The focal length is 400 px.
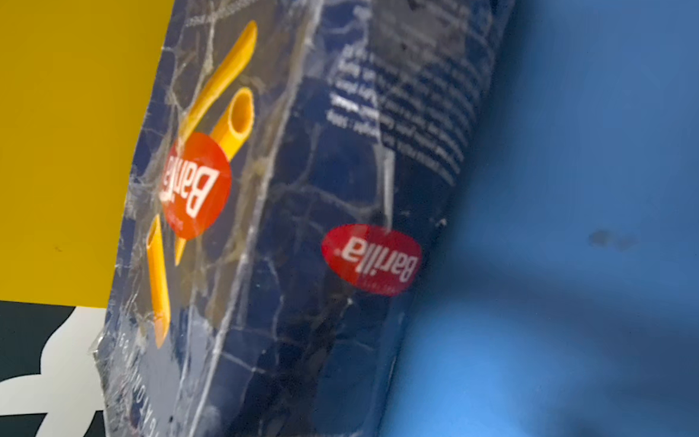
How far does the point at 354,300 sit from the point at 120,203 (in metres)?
0.175

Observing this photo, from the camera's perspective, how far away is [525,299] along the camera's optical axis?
11.4 centimetres

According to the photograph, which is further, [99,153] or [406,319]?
[99,153]

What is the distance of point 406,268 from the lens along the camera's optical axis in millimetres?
119

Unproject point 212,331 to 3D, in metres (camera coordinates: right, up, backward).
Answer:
(-0.036, -0.028, -0.100)

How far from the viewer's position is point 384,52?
97mm

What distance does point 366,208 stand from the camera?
105 millimetres

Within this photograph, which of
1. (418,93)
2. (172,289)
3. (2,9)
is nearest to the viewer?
(418,93)

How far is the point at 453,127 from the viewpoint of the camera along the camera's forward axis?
115mm

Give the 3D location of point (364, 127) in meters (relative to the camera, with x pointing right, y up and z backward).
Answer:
(0.003, 0.020, -0.100)

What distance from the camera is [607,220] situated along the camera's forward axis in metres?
0.103

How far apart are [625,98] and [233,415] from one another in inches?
4.92

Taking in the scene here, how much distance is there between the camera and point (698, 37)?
0.098 metres

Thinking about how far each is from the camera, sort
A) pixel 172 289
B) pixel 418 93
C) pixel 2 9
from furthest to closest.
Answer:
pixel 2 9
pixel 172 289
pixel 418 93

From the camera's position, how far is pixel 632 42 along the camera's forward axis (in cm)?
10.8

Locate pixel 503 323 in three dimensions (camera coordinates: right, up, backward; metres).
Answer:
(0.045, -0.029, -0.117)

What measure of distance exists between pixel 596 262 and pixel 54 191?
0.239m

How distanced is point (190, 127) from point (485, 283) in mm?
114

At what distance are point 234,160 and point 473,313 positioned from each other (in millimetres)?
84

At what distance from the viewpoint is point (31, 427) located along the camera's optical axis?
1.783 ft

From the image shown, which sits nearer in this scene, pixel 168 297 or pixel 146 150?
pixel 168 297

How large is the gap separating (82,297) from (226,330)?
174mm
